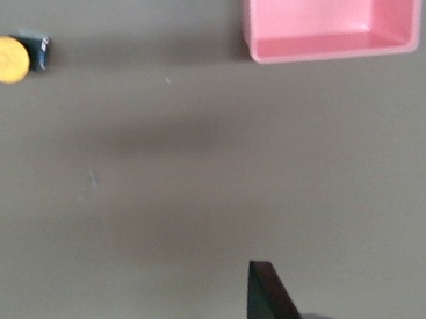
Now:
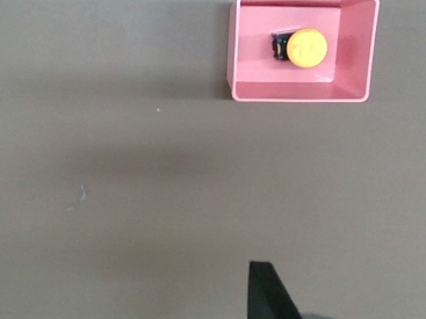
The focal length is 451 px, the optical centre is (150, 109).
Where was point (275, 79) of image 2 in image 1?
[301, 32]
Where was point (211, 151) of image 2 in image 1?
[233, 121]
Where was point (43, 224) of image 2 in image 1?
[53, 216]
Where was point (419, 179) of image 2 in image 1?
out of view
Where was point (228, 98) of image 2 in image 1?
[246, 58]
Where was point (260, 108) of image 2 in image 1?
[285, 67]
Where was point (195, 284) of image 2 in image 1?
[226, 267]
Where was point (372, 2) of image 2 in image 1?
out of view
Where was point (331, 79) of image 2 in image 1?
[368, 25]
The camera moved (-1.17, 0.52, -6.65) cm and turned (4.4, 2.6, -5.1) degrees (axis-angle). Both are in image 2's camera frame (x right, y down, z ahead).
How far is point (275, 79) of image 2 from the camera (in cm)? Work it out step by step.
Same point in image 1: (301, 32)
Lens distortion: small
Without the rotation = (301, 32) rotated by (-4.4, -2.6, 5.1) degrees = (282, 81)
Parallax in x = 282 - 275 = 7 px, too small to triangulate
Estimated depth ~ 53.1 cm
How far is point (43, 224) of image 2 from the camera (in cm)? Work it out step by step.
Same point in image 1: (53, 216)
Lens distortion: small
Without the rotation = (53, 216) rotated by (-4.4, -2.6, 5.1) degrees = (18, 244)
Parallax in x = 18 - 43 = -25 px
Pixels from centre = 18 - 150 = -132 px
Depth = (focal length * move right - pixels from centre * move ahead) / parallax = (451 * (-1.17) - (-132) * (-6.65)) / (-25) = (-527.67 - 877.8) / (-25) = -1405.47 / (-25) = 56.2 cm
